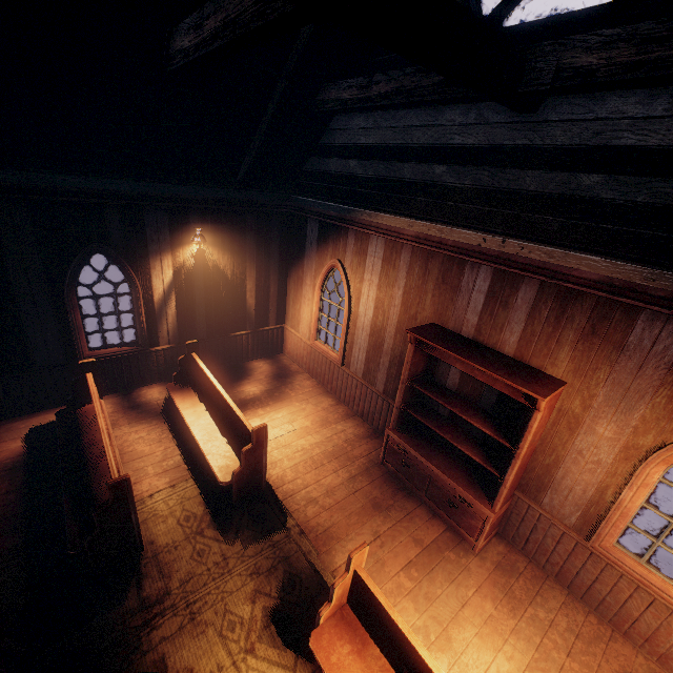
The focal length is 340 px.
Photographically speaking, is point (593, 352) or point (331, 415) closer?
point (593, 352)

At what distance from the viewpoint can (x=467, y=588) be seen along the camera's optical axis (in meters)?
4.33

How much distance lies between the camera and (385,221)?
18.6ft

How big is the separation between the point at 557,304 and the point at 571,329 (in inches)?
12.9

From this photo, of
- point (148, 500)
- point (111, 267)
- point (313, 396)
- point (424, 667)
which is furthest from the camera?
point (111, 267)

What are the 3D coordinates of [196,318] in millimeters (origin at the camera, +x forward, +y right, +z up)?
(7520, -3137, 411)

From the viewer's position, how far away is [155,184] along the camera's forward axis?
5980 mm

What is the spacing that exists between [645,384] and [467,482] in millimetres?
2511

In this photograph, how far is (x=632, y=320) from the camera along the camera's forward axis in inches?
136

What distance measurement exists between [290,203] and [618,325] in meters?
6.51

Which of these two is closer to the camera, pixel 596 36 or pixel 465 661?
pixel 596 36

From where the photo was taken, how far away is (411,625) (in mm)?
3896

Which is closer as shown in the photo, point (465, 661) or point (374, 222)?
point (465, 661)

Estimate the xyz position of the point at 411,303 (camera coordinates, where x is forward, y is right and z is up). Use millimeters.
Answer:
(5652, 1263, 556)

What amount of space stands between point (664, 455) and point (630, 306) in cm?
154

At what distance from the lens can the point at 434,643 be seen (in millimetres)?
3766

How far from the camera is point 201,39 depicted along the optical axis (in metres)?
3.53

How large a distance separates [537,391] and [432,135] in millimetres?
3788

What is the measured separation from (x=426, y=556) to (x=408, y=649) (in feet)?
6.25

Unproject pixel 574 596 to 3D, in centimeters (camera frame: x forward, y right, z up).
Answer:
(439, 310, -339)

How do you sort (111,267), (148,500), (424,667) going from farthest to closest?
1. (111,267)
2. (148,500)
3. (424,667)

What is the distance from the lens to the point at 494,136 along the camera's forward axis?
13.8 feet

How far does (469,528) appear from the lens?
190 inches
